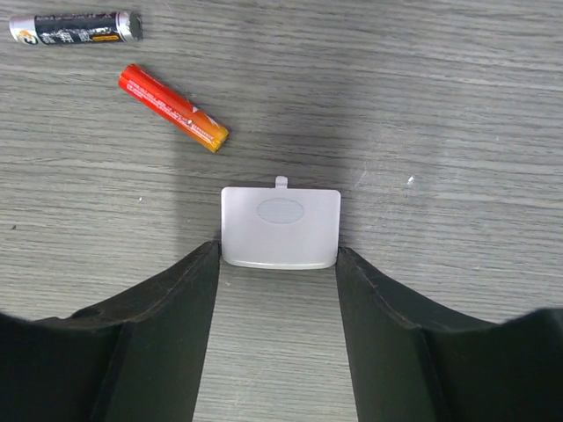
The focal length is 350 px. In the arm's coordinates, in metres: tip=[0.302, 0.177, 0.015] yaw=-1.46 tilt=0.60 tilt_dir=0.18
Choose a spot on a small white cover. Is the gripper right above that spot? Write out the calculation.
Small white cover: at (281, 227)
Spot straight below the gripper: (276, 252)
Offset right in the picture ≈ 0.003 m
Offset up in the picture ≈ 0.014 m
Picture right, in the arm's axes = (cos(yaw), sin(yaw)) = (cos(-1.46), sin(-1.46)) = (0.111, -0.994)
Picture up, in the arm's axes = (-sin(yaw), cos(yaw)) = (0.994, 0.111)
Move = offset right * picture right + offset up * picture up = 0.003 * (0.111, -0.994) + 0.014 * (0.994, 0.111) = (0.014, -0.001) m
Goal = tip + move = (0.302, 0.177) + (0.014, -0.001) = (0.316, 0.176) m
Length of the move = sqrt(0.014^2 + (-0.001)^2) = 0.014 m
Lined up (within 0.02 m)? 0.014 < 0.02, so yes
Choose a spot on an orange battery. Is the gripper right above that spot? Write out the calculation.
Orange battery: at (173, 107)
Spot straight below the gripper: (276, 252)
Offset right in the picture ≈ -0.036 m
Offset up in the picture ≈ 0.059 m
Picture right, in the arm's axes = (cos(yaw), sin(yaw)) = (cos(-1.46), sin(-1.46)) = (0.111, -0.994)
Picture up, in the arm's axes = (-sin(yaw), cos(yaw)) = (0.994, 0.111)
Move = offset right * picture right + offset up * picture up = -0.036 * (0.111, -0.994) + 0.059 * (0.994, 0.111) = (0.055, 0.042) m
Goal = tip + move = (0.302, 0.177) + (0.055, 0.042) = (0.357, 0.219) m
Length of the move = sqrt(0.055^2 + 0.042^2) = 0.069 m
Lined up (within 0.02 m)? 0.069 >= 0.02, so no
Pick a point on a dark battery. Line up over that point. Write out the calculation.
Dark battery: at (76, 27)
Spot straight below the gripper: (276, 252)
Offset right in the picture ≈ -0.068 m
Offset up in the picture ≈ 0.086 m
Picture right, in the arm's axes = (cos(yaw), sin(yaw)) = (cos(-1.46), sin(-1.46)) = (0.111, -0.994)
Picture up, in the arm's axes = (-sin(yaw), cos(yaw)) = (0.994, 0.111)
Move = offset right * picture right + offset up * picture up = -0.068 * (0.111, -0.994) + 0.086 * (0.994, 0.111) = (0.078, 0.077) m
Goal = tip + move = (0.302, 0.177) + (0.078, 0.077) = (0.380, 0.254) m
Length of the move = sqrt(0.078^2 + 0.077^2) = 0.110 m
Lined up before moving (within 0.02 m)? 0.110 >= 0.02, so no
